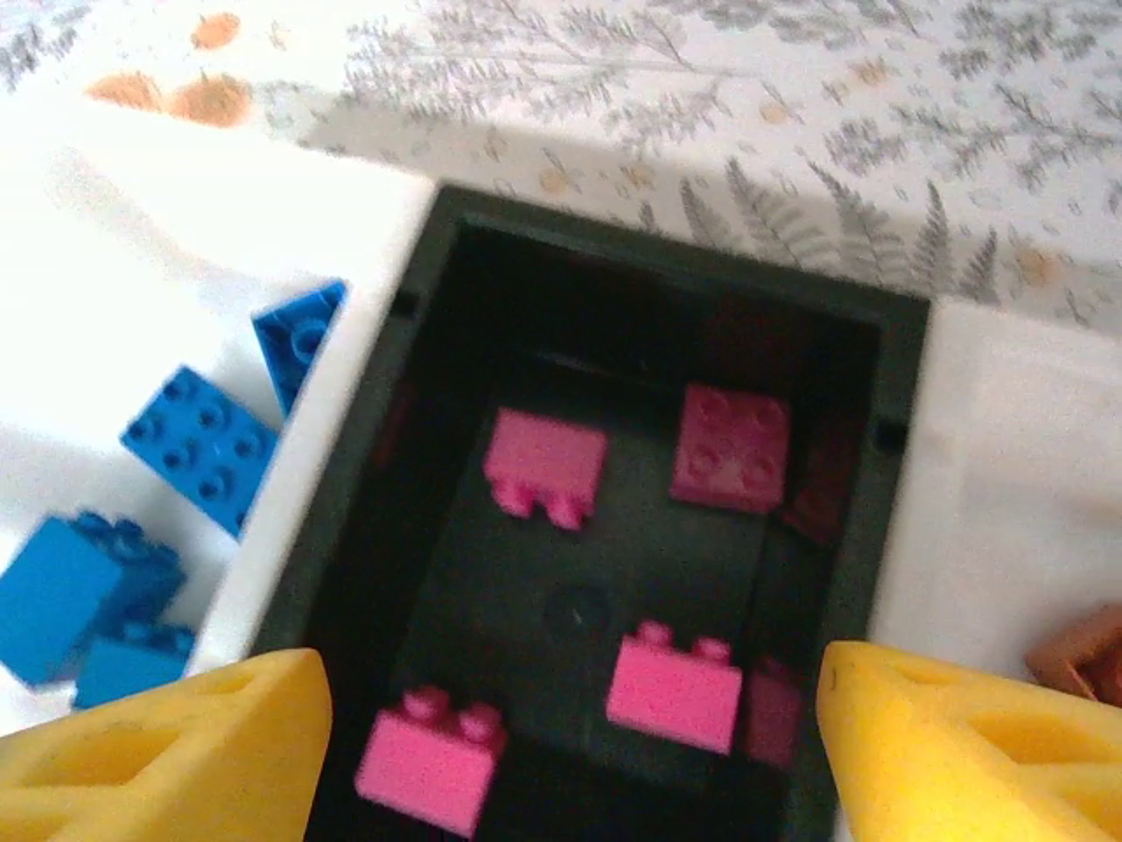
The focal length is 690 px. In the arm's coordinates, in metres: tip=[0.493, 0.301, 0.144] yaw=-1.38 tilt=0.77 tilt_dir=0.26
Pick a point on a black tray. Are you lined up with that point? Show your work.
Black tray: at (579, 579)
Where the gripper would land, going straight down: (598, 668)
Gap right in the picture ~ -0.005 m
Gap up in the picture ~ 0.026 m
Picture right, in the arm's axes = (cos(yaw), sin(yaw)) = (cos(-1.38), sin(-1.38)) = (0.190, -0.982)
Picture up, in the arm's axes = (-sin(yaw), cos(yaw)) = (0.982, 0.190)
Move = gap right * picture right + gap up * picture up = -0.005 * (0.190, -0.982) + 0.026 * (0.982, 0.190) = (0.025, 0.010) m
Goal = tip + move = (0.493, 0.301) + (0.025, 0.010) = (0.518, 0.311) m
Length of the move = sqrt(0.025**2 + 0.010**2) = 0.027 m
Lined up (within 0.02 m)? 0.027 >= 0.02, so no
